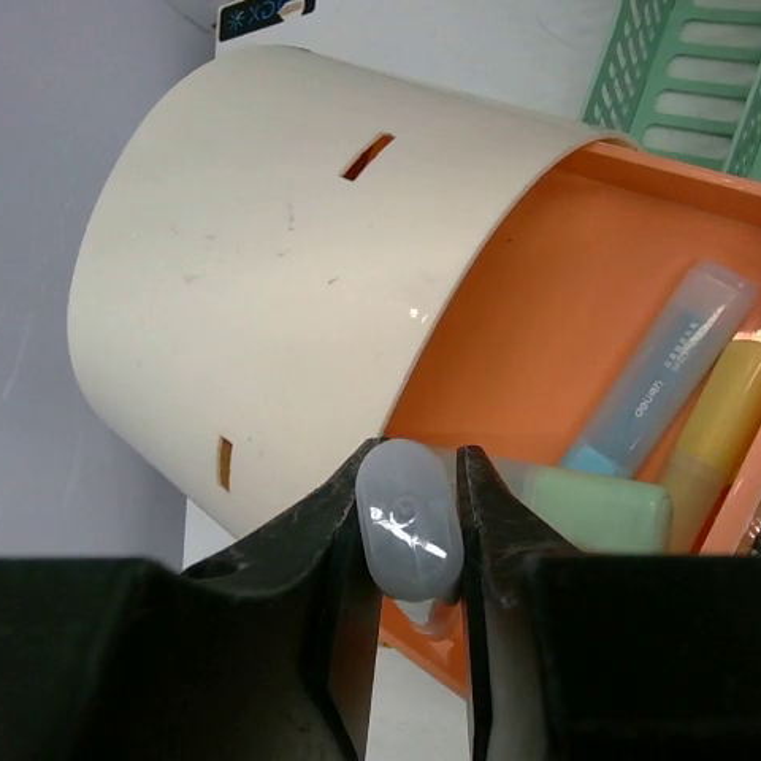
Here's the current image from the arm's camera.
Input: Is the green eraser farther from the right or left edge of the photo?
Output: left
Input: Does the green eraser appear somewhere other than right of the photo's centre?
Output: no
